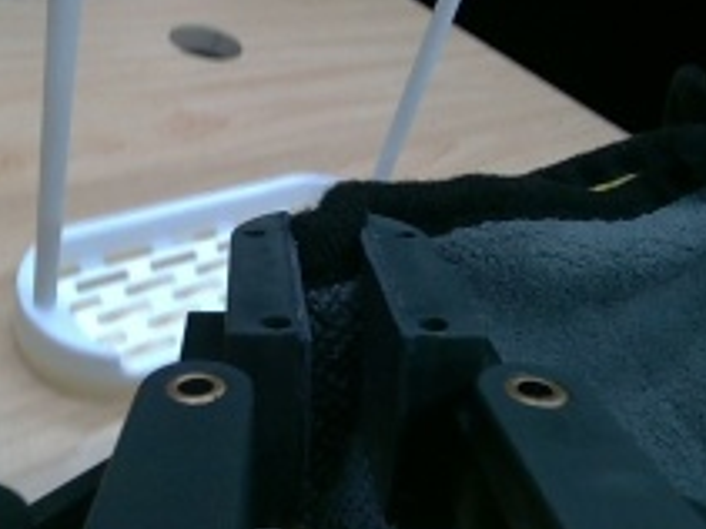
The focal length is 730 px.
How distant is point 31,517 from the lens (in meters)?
0.058

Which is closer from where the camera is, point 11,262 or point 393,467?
point 393,467

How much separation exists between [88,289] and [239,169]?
132 mm

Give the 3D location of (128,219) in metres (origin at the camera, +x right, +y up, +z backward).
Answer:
(-0.088, 0.018, -0.275)

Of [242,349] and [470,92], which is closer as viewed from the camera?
[242,349]

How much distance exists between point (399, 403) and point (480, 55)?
1.839ft

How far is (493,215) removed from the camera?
0.128m

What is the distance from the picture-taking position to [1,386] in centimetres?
23.1

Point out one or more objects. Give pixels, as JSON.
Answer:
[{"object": "upright wire arch", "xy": [112, 292]}]

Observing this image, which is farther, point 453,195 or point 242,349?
point 453,195

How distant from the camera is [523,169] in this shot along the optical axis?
46.8 cm

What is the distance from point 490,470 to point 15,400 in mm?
204

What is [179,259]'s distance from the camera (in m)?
0.286

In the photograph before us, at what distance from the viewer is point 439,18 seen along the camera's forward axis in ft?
0.916

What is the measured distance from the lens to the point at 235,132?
1.300 feet

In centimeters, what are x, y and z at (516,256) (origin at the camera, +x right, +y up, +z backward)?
(2.7, 0.2, -12.6)

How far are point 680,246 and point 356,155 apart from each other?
267mm

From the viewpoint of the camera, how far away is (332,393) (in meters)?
0.092
